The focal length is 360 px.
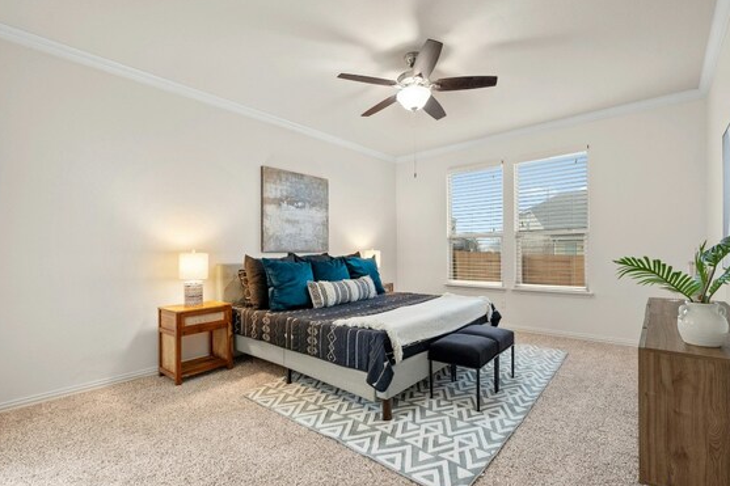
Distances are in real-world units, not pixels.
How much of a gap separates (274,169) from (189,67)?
139 centimetres

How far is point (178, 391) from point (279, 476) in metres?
1.59

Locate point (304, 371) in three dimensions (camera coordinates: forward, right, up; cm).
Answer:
(296, -48, -105)

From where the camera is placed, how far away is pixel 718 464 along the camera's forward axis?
1256 millimetres

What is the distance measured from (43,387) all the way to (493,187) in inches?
203

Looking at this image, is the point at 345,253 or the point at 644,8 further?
the point at 345,253

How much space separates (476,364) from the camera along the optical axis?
8.12 ft

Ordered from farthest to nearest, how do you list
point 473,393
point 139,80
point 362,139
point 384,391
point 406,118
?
point 362,139 > point 406,118 > point 139,80 > point 473,393 > point 384,391

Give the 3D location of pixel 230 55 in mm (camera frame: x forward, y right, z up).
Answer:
(3092, -1103, 1543)

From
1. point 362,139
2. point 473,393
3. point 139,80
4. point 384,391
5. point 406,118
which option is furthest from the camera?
point 362,139

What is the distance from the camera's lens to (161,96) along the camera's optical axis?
11.7 feet

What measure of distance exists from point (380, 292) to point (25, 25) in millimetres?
3792

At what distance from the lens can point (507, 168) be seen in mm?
4875

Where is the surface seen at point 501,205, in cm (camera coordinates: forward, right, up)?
(498, 192, 53)

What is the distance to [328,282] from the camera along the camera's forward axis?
3801 mm

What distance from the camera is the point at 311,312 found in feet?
10.9

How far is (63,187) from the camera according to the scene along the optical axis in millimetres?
3000

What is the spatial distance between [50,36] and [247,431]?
3.21 m

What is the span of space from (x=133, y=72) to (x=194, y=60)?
0.63 meters

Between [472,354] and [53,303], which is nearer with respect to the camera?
[472,354]

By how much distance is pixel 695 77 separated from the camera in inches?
130

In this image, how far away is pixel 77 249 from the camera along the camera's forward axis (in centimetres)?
306
